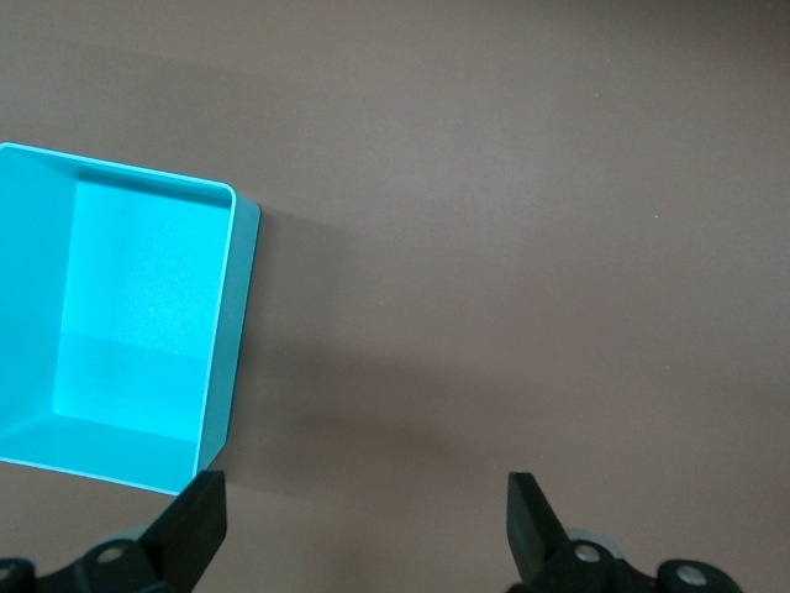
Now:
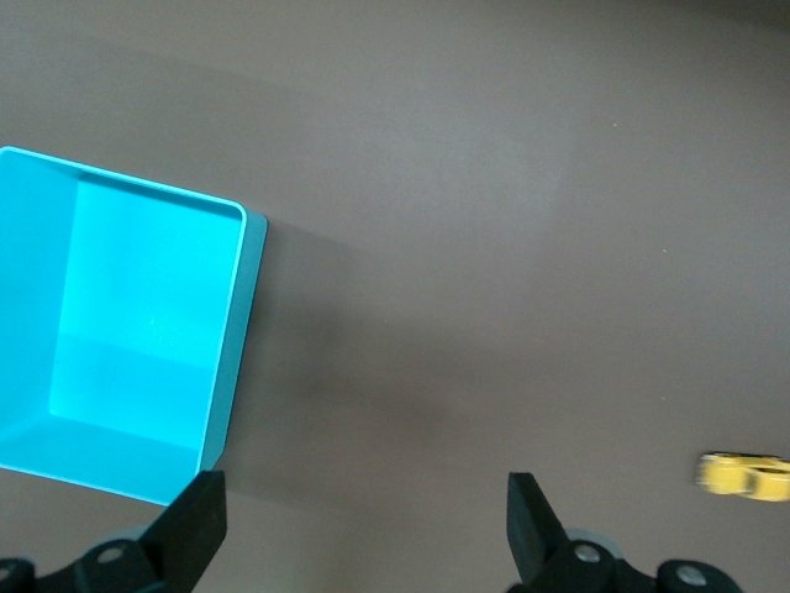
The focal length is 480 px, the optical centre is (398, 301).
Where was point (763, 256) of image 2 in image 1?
[755, 217]
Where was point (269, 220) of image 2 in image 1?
[262, 208]
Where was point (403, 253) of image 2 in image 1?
[394, 234]
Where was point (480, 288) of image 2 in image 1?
[473, 264]
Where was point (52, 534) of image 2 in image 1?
[59, 536]
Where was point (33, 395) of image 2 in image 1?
[37, 393]
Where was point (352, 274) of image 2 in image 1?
[345, 258]
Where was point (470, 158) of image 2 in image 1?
[456, 137]
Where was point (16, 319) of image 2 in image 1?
[18, 314]
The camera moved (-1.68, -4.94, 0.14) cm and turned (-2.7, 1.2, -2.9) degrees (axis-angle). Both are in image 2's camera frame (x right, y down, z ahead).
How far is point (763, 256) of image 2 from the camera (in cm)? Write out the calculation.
Same point in image 1: (755, 217)
Lens distortion: small
Corrected for the turn = (755, 217) rotated by (2.7, -1.2, 2.9) degrees = (747, 213)
Disparity in y = 213 - 256 = -43 px
Pixels from centre = 213 - 301 = -88 px
Depth = (focal length · move down - pixels from centre · move ahead) / disparity = (480 · (-4.94) - (-88) · 0.14) / (-43) = (-2371.2 - (-12.32)) / (-43) = -2358.88 / (-43) = 54.9 cm
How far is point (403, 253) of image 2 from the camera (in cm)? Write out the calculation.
Same point in image 1: (394, 234)
Lens distortion: small
Corrected for the turn = (394, 234) rotated by (2.7, -1.2, 2.9) degrees = (388, 210)
Disparity in y = 210 - 253 = -43 px
Pixels from centre = 210 - 301 = -91 px
Depth = (focal length · move down - pixels from centre · move ahead) / disparity = (480 · (-4.94) - (-91) · 0.14) / (-43) = (-2371.2 - (-12.74)) / (-43) = -2358.46 / (-43) = 54.8 cm
